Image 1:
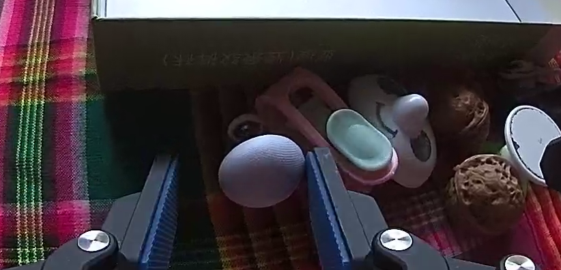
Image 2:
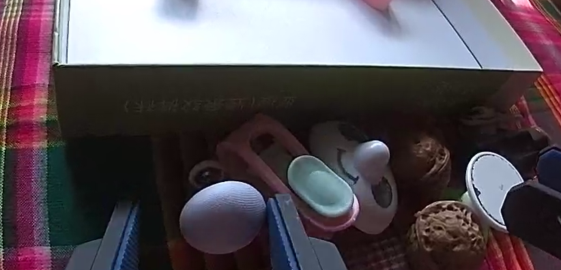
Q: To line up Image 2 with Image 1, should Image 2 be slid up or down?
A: up
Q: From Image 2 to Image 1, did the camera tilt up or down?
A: down
